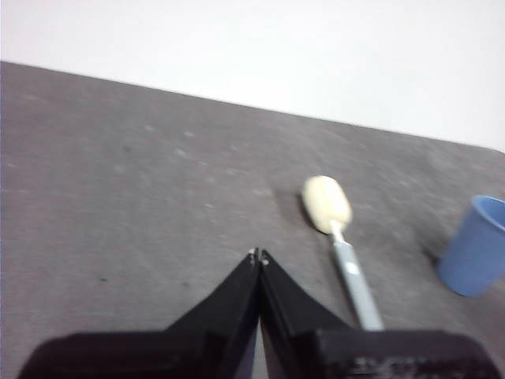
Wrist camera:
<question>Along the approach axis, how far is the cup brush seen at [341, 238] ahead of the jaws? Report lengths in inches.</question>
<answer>11.3</answer>
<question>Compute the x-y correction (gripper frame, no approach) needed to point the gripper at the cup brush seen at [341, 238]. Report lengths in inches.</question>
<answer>4.0 right / 5.5 down</answer>
